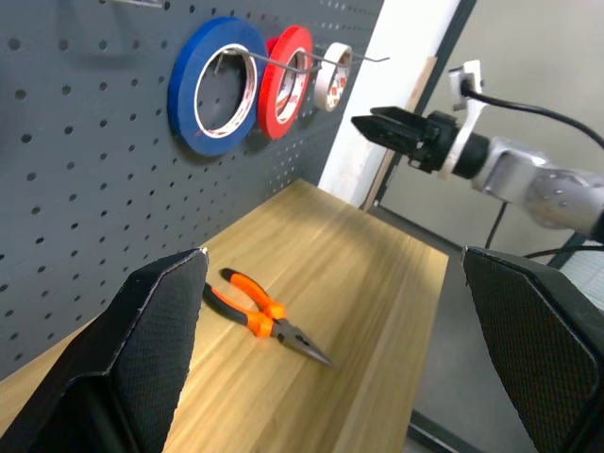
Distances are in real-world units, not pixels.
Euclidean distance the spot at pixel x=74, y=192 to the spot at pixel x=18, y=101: 7.1 centimetres.
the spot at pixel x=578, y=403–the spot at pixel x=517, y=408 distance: 1.8 centimetres.
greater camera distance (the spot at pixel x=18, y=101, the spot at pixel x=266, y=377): The spot at pixel x=266, y=377.
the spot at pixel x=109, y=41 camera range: 21.3 centimetres.
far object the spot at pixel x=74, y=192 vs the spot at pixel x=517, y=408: The spot at pixel x=74, y=192.
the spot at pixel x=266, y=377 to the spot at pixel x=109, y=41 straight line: 28.4 centimetres.
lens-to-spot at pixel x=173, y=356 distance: 7.9 centimetres.
